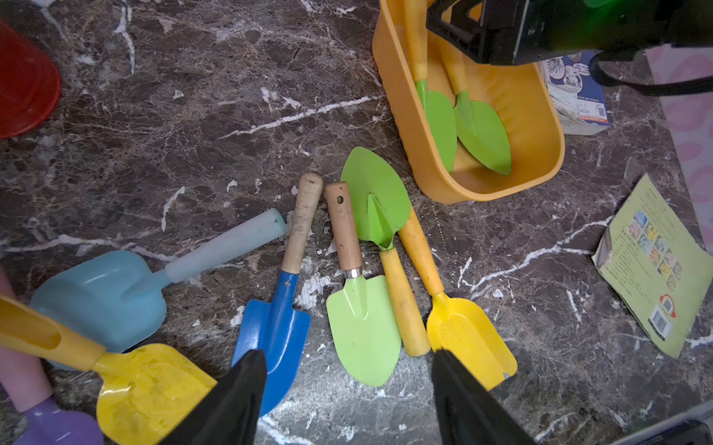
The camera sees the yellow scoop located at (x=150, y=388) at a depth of 20.7 cm.
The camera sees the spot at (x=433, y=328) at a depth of 26.9 cm.
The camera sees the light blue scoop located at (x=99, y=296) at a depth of 20.2 cm.
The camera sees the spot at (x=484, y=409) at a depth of 6.7 cm.
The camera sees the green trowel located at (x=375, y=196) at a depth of 25.4 cm.
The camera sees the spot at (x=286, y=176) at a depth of 26.3 cm.
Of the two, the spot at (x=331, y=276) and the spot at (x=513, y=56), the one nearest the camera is the spot at (x=513, y=56).
